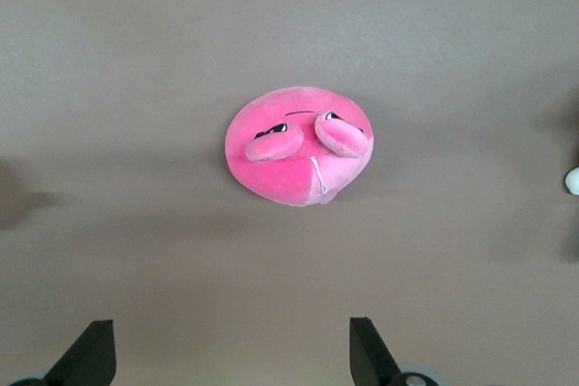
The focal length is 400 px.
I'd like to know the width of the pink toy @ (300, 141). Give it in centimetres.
The estimated width of the pink toy @ (300, 141) is 17.5cm.
